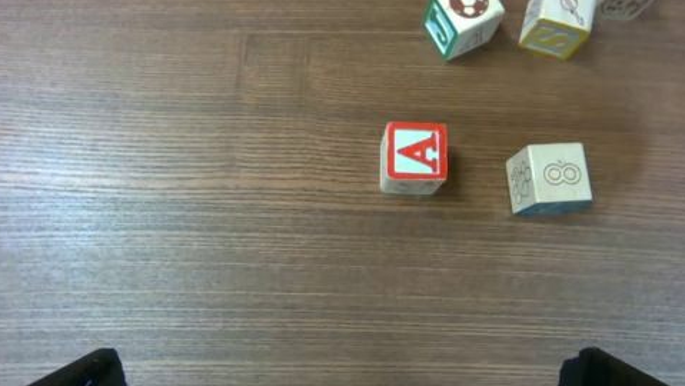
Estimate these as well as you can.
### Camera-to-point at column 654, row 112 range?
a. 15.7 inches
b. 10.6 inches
b

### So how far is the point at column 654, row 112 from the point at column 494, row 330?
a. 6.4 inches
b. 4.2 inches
a

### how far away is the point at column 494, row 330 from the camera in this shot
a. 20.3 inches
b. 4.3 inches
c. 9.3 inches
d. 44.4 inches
c

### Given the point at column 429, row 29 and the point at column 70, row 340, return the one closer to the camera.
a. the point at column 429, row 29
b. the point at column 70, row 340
b

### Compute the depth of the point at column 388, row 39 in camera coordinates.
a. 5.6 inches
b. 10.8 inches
b

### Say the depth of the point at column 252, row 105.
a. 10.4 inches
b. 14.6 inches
a

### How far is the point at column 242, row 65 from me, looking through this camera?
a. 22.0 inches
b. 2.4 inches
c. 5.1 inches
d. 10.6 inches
d

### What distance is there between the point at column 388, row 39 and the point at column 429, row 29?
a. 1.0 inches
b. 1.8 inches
a

